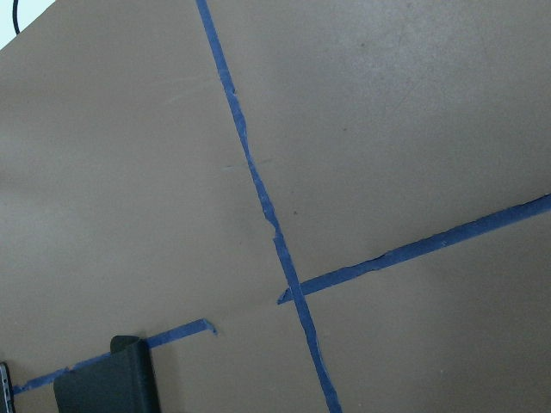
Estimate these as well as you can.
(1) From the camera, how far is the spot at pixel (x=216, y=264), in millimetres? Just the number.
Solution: 346
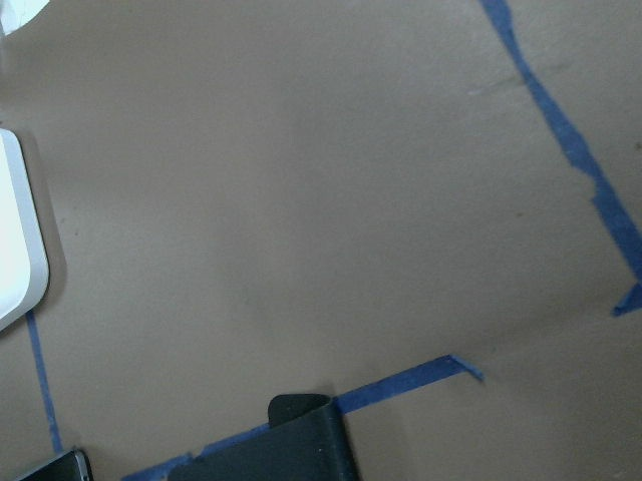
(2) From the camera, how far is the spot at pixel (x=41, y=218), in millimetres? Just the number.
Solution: 387
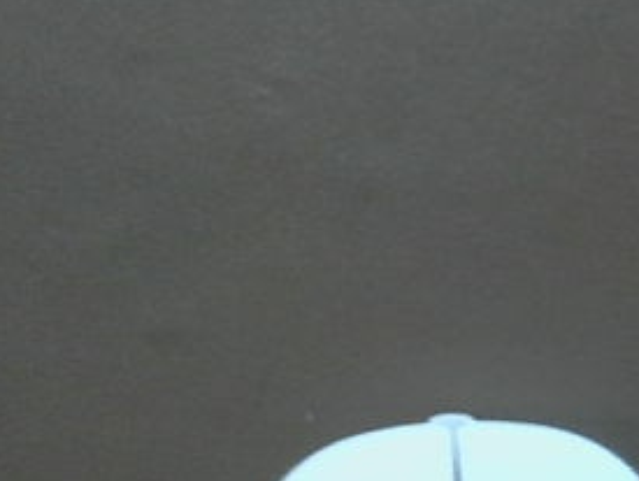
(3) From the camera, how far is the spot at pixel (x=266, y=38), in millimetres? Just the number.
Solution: 138
